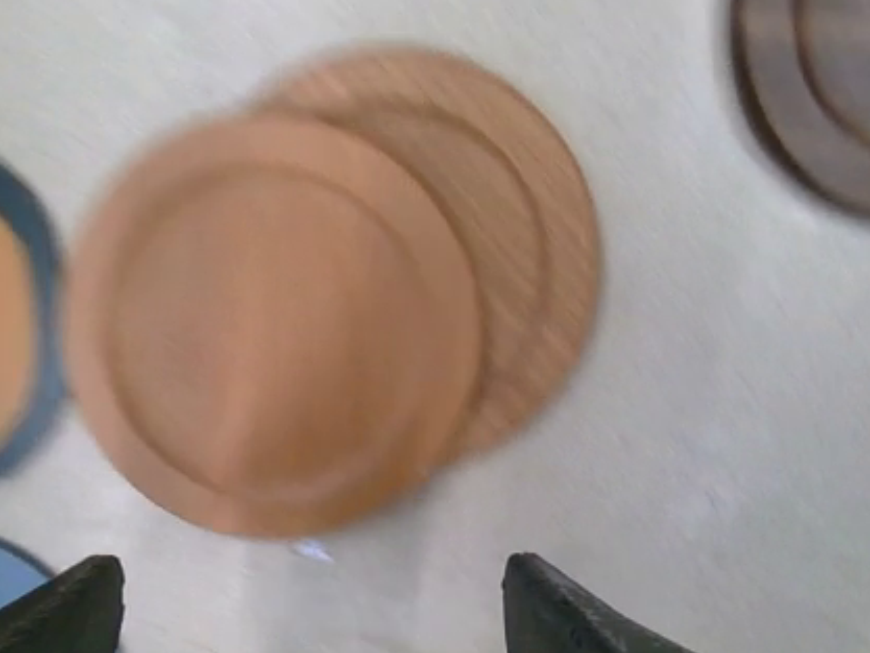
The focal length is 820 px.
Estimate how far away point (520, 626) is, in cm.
13.8
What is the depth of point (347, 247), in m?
0.175
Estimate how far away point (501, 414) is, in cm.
17.9
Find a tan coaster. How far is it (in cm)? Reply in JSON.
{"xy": [274, 316], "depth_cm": 18.2}
